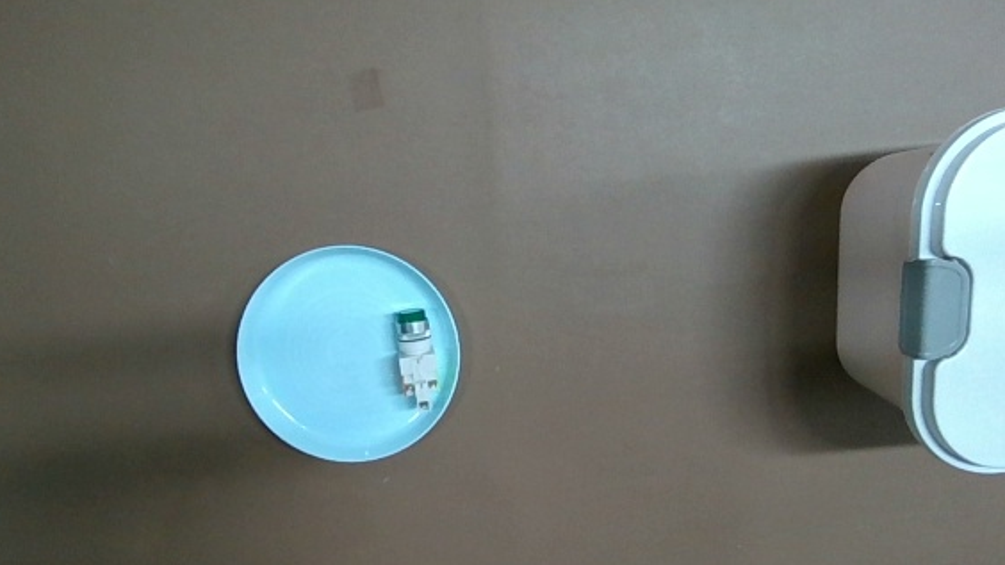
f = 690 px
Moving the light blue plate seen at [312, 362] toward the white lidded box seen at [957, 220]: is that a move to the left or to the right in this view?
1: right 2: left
1
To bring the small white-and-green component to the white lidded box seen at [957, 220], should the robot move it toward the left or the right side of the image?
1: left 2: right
2
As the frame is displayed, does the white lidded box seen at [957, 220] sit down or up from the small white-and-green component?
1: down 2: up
2
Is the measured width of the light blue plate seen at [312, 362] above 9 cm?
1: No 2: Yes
2
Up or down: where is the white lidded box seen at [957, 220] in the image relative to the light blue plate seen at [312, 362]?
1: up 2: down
1
